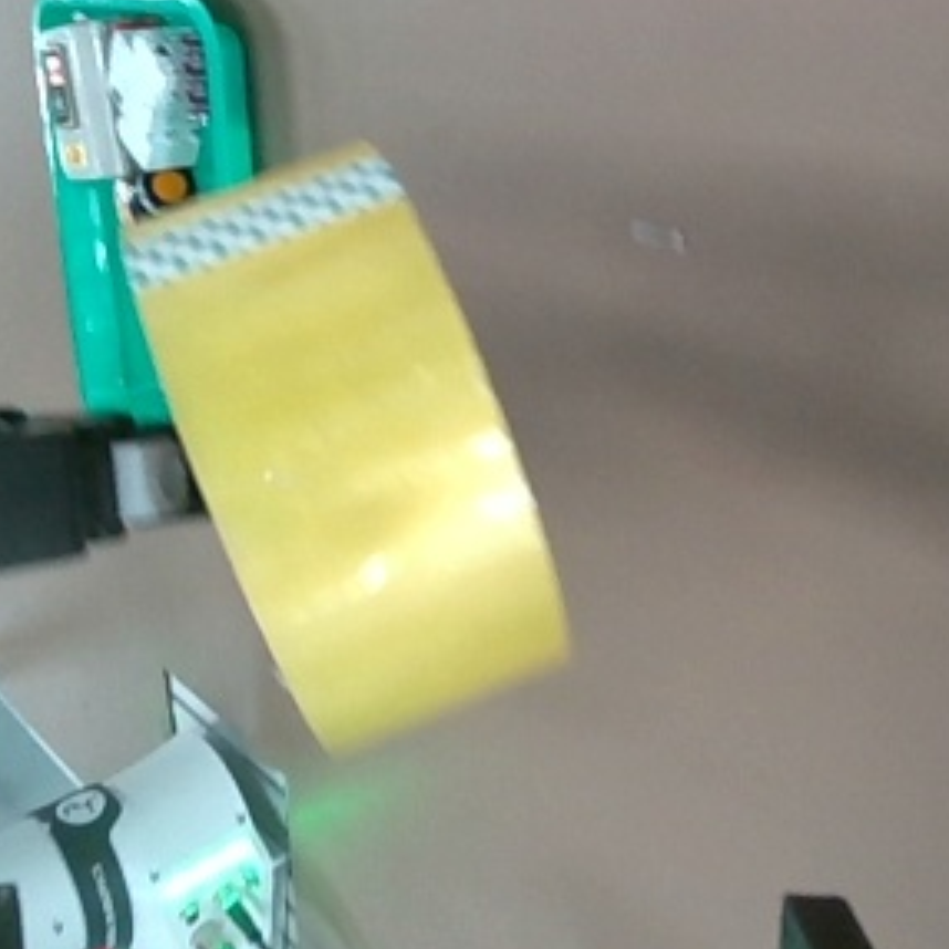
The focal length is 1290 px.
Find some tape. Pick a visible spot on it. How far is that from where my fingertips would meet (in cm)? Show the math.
Where the fingertips would meet: pixel (414, 921), depth ≈ 16.4 cm
Tape: pixel (346, 446), depth ≈ 19.6 cm
Forward = object depth − fingertip depth = 19.6 − 16.4 = 3.2 cm
Right of the fingertips ≈ -1.2 cm
Down from the fingertips ≈ -6.1 cm
Straight-line distance = √(forward² + right² + down²) = √(3.2² + (-1.2)² + (-6.1)²) = 7.0 cm
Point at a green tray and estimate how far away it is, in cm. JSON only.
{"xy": [117, 379], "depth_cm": 98.3}
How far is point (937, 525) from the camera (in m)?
0.469
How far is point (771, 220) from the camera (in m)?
0.491
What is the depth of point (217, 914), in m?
1.003
